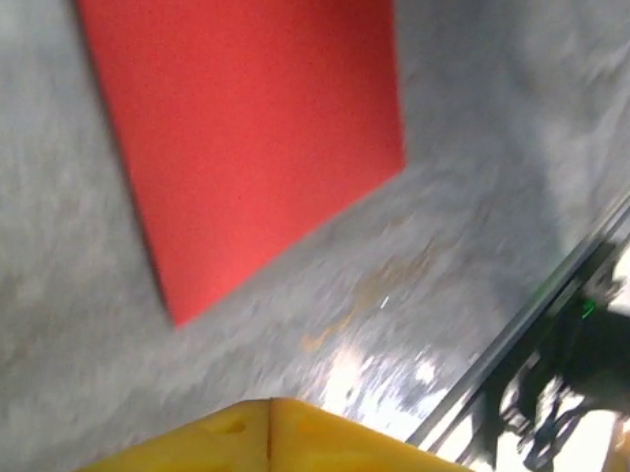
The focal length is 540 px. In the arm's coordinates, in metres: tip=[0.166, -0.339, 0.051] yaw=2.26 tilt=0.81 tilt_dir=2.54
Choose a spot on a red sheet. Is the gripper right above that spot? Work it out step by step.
Red sheet: at (235, 15)
Spot straight below the gripper: (143, 353)
Gap right in the picture ≈ 0.026 m
Gap up in the picture ≈ 0.073 m
Picture right, in the arm's axes = (cos(yaw), sin(yaw)) = (cos(2.26), sin(2.26)) = (-0.636, 0.772)
Picture up, in the arm's axes = (-sin(yaw), cos(yaw)) = (-0.772, -0.636)
Move = gap right × picture right + gap up × picture up = 0.026 × (-0.636, 0.772) + 0.073 × (-0.772, -0.636) = (-0.073, -0.026) m
Goal = tip + move = (0.166, -0.339) + (-0.073, -0.026) = (0.093, -0.365) m
Length of the move = √((-0.073)² + (-0.026)²) = 0.077 m
Lined up (within 0.02 m)? 0.077 ≥ 0.02, so no
